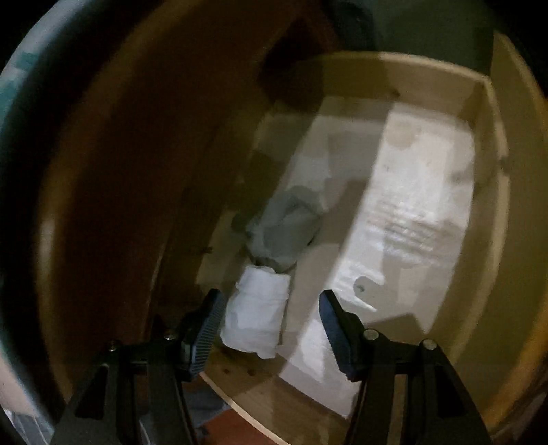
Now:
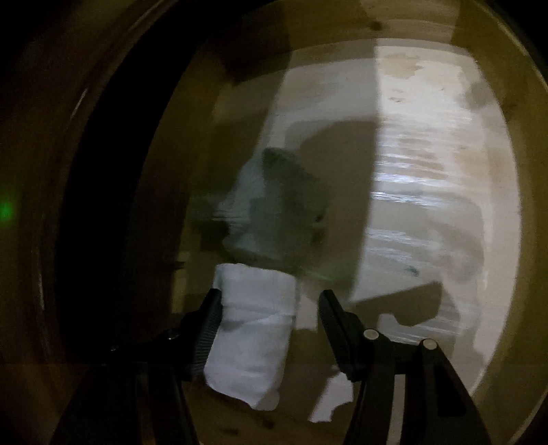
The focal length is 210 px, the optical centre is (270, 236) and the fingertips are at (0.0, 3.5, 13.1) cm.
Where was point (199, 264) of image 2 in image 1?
[224, 253]
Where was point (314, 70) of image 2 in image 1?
[335, 122]
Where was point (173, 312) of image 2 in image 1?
[197, 283]
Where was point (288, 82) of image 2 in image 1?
[314, 128]
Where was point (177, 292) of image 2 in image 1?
[202, 269]
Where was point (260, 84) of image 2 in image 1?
[294, 121]
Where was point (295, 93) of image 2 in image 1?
[316, 141]
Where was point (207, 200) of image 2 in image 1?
[239, 215]
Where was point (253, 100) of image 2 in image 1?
[286, 135]
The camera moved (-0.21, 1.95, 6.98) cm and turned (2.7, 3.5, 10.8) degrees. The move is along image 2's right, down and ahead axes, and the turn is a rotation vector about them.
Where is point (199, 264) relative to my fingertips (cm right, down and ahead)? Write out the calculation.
Match in image 1: (224, 253)
Lens distortion: too large to triangulate
Estimated depth ≈ 17.5 cm
Right of the camera ≈ -6.1 cm
Down from the camera ≈ 2.4 cm
Offset = (right, down, depth) - fingertips = (-6.1, 2.4, 17.5) - (0.0, 3.5, 13.1) = (-6.1, -1.1, 4.4) cm
Between the fingers? no
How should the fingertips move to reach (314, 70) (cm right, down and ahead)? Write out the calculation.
Match in image 1: (335, 122)
Lens distortion: too large to triangulate
Estimated depth ≈ 13.6 cm
Right of the camera ≈ 3.8 cm
Down from the camera ≈ -14.3 cm
Offset = (right, down, depth) - fingertips = (3.8, -14.3, 13.6) - (0.0, 3.5, 13.1) = (3.8, -17.8, 0.5) cm
Between the fingers? no
